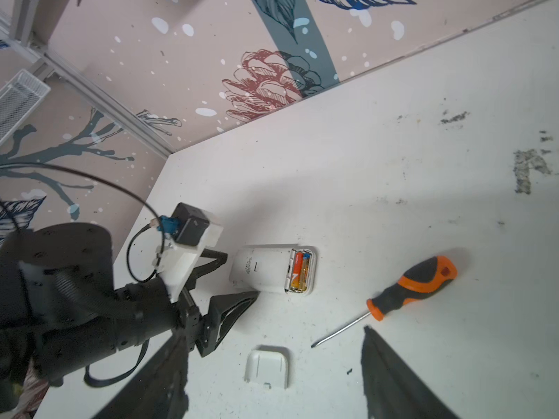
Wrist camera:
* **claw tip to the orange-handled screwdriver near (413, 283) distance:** 16 cm
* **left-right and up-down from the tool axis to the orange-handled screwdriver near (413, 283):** right: 12 cm, then down: 6 cm
